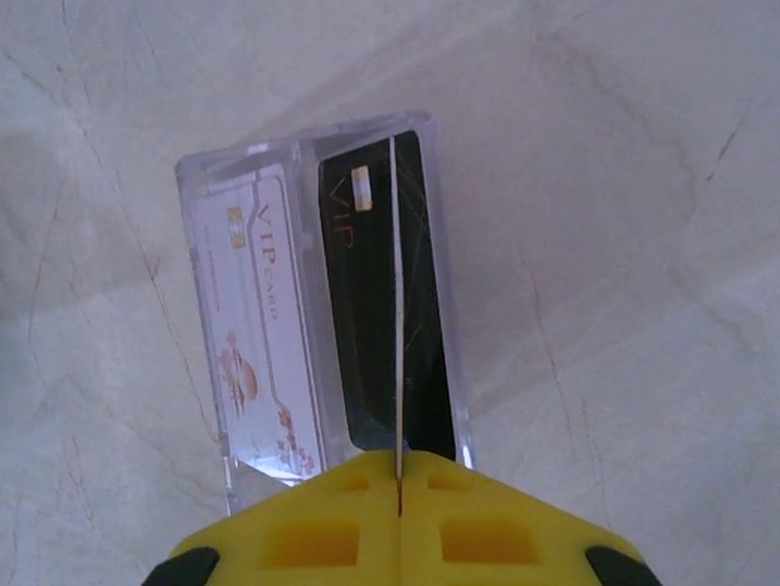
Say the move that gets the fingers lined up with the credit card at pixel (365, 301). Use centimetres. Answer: left 0.8 / up 0.2
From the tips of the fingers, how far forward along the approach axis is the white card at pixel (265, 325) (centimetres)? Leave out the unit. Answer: 7.1
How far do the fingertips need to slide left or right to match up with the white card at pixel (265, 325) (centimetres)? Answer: left 3.7
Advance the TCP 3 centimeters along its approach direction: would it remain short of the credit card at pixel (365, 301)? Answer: yes
